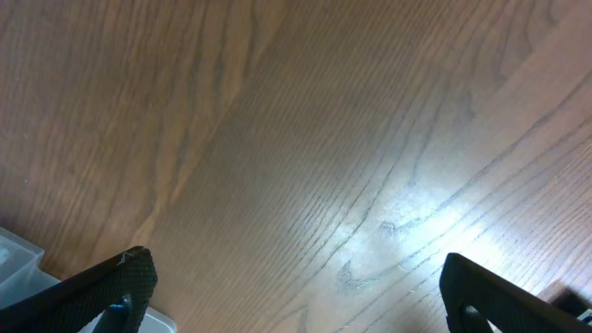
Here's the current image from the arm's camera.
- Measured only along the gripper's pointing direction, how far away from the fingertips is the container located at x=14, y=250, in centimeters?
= 17.4
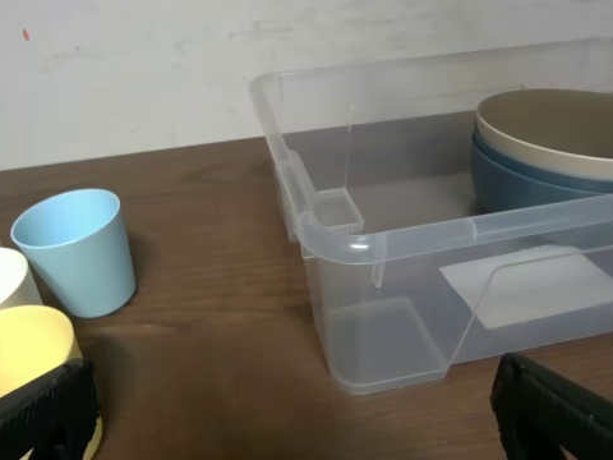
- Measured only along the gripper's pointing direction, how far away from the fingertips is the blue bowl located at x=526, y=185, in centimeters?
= 24.1
